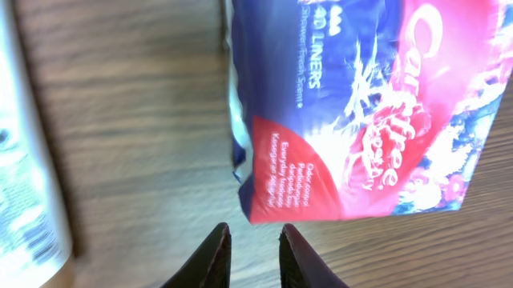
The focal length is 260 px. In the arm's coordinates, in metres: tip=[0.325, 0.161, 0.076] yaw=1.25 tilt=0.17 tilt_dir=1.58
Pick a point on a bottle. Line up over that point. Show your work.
Bottle: at (36, 261)
Where the gripper would land: (249, 216)
Error right in the image ≈ -0.113 m
Error up in the image ≈ -0.046 m
Image right, in the arm's axes = (cos(yaw), sin(yaw)) = (cos(1.25), sin(1.25)) = (0.315, 0.949)
Image up, in the arm's axes = (-sin(yaw), cos(yaw)) = (-0.949, 0.315)
Move = error right · image right + error up · image up = -0.113 · (0.315, 0.949) + (-0.046) · (-0.949, 0.315) = (0.008, -0.122) m
New position = tip + move = (0.325, 0.161) + (0.008, -0.122) = (0.333, 0.039) m
Distance to move = √(0.008² + (-0.122)²) = 0.122 m
Already lined up (within 0.02 m)? 0.122 ≥ 0.02, so no
